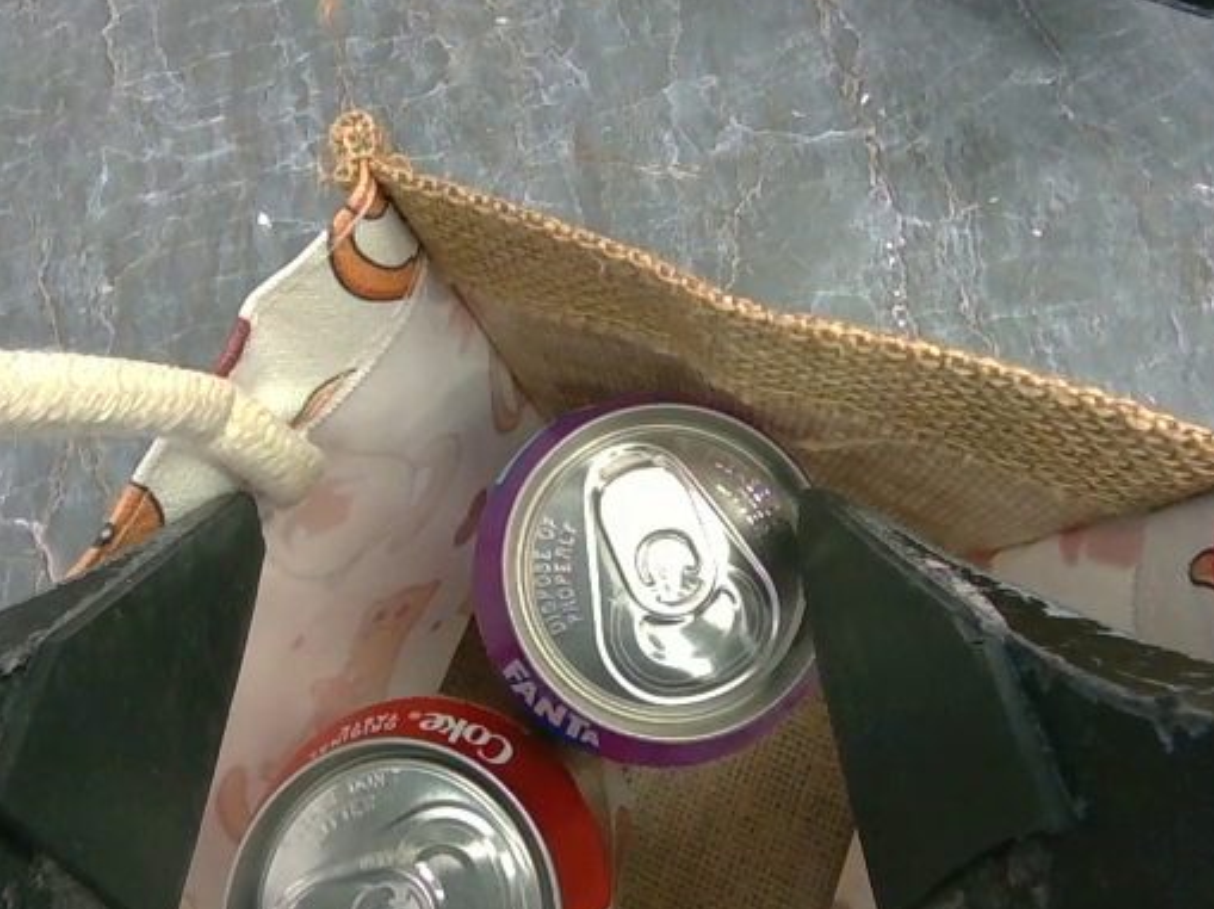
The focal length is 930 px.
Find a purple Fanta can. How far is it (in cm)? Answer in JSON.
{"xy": [657, 578], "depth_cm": 14.8}
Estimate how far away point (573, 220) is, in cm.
29.6
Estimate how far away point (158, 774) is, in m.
0.109
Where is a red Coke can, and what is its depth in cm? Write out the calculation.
Pixel: (409, 857)
Edges: (249, 829), (599, 829)
Apparent span = 599 - 249 = 350 px
True span ≈ 5.8 cm
Distance from the camera = focal length · true span / apparent span = 930 · 5.8 / 350 = 15.4 cm
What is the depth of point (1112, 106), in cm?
28.2
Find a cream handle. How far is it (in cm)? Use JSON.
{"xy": [27, 404], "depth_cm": 9.8}
